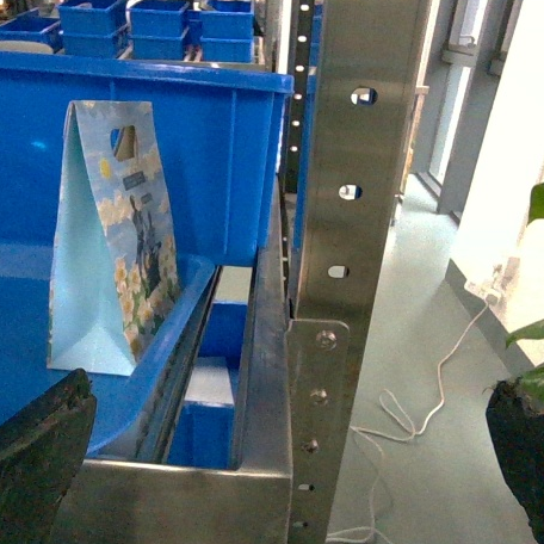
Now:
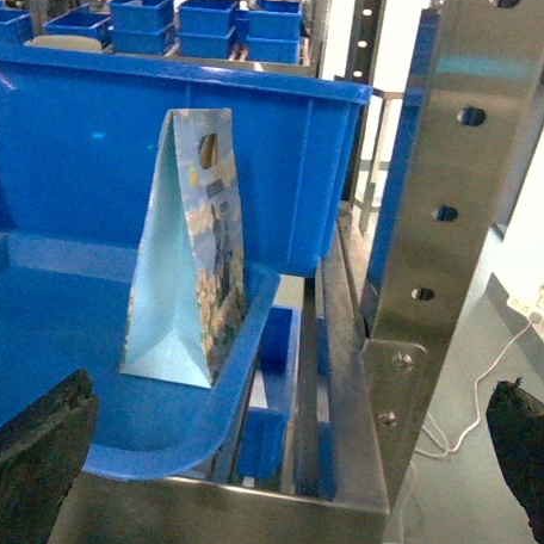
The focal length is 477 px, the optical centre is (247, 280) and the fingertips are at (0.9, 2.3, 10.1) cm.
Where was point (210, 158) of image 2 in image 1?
[132, 152]
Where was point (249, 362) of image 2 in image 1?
[171, 347]
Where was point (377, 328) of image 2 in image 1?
[300, 308]
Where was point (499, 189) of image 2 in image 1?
[398, 166]
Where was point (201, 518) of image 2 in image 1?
[116, 497]
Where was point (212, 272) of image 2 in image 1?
[135, 262]
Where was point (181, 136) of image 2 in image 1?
[88, 127]
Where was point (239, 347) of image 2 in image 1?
[162, 334]
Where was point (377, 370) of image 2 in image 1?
[303, 349]
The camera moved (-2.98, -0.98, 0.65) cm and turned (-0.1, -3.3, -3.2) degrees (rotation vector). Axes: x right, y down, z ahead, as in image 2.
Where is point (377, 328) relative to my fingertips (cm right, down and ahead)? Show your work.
In image 1: (300, 308)
Lens distortion: small
With the camera's turn undone = (300, 308) rotated by (0.1, 3.3, 3.2) degrees = (326, 311)
Disparity in x = 326 − 377 = -51 px
Pixels from centre = 326 − 247 = 79 px
Depth = (focal length × move right − pixels from centre × move ahead) / disparity = (477 × (-2.98) − 79 × 0.65) / (-51) = (-1421.46 − 51.35) / (-51) = -1472.81 / (-51) = 28.9 cm
Right of the camera = (x − centre x) × depth / focal length = (377 − 247) × 28.9 / 477 = 7.9 cm
Down from the camera = (y − centre y) × depth / focal length = (328 − 280) × 28.9 / 477 = 2.9 cm
Offset = (right, down, depth) − fingertips = (7.9, 2.9, 28.9) − (0.9, 2.3, 10.1) = (7.0, 0.6, 18.8) cm
Would the fingertips close on that exact spot? no
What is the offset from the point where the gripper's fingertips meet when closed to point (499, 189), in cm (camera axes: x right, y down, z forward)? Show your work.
In image 1: (398, 166)
Lens distortion: small
With the camera's turn undone = (398, 166) rotated by (0.1, 3.3, 3.2) degrees = (435, 172)
Disparity in x = 435 − 499 = -64 px
Pixels from centre = 435 − 247 = 188 px
Depth = (focal length × move right − pixels from centre × move ahead) / disparity = (477 × (-2.98) − 188 × 0.65) / (-64) = (-1421.46 − 122.2) / (-64) = -1543.66 / (-64) = 24.1 cm
Right of the camera = (x − centre x) × depth / focal length = (499 − 247) × 24.1 / 477 = 12.7 cm
Down from the camera = (y − centre y) × depth / focal length = (189 − 280) × 24.1 / 477 = -4.6 cm
Offset = (right, down, depth) − fingertips = (12.7, -4.6, 24.1) − (0.9, 2.3, 10.1) = (11.8, -6.9, 14.0) cm
Would the fingertips close on that exact spot? no
